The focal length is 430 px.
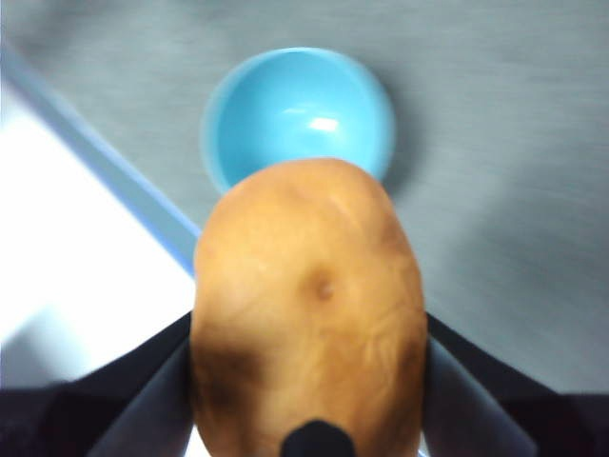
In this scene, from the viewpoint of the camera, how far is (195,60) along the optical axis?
1.207 ft

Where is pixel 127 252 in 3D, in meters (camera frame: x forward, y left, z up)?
(0.352, 0.150, -0.021)

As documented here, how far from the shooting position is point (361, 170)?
4.14 inches

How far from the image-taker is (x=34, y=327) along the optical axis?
1.175 ft

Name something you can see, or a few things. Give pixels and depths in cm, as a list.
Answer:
- blue bowl (297,114): 33.0 cm
- tabletop (504,143): 30.9 cm
- potato (306,315): 8.5 cm

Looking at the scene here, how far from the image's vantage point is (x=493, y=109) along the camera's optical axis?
0.313 m

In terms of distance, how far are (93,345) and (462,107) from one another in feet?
1.120

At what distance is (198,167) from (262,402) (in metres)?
0.295

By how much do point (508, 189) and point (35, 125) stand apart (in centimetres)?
40.4

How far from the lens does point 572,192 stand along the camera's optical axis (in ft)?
0.967

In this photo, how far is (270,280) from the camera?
0.279ft

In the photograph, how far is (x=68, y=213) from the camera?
36.8 centimetres

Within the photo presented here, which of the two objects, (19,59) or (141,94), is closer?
(141,94)

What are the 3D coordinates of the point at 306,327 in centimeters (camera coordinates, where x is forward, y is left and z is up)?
(8.4, 0.1, -2.0)

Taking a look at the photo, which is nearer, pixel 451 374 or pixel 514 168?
pixel 451 374

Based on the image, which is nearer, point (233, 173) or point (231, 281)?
point (231, 281)

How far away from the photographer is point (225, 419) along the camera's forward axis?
0.286ft

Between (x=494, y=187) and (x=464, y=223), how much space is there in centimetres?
3.3
